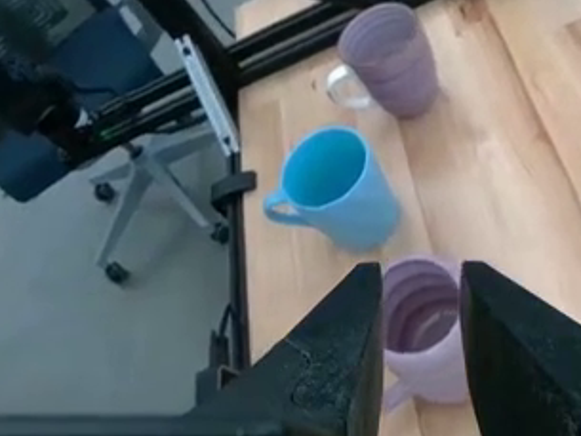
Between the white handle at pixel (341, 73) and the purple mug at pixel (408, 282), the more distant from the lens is the white handle.
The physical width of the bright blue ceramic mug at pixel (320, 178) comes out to 0.11 meters.
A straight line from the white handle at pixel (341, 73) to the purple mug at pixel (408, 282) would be 0.25 meters long.
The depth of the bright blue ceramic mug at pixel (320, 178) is 0.59 meters.
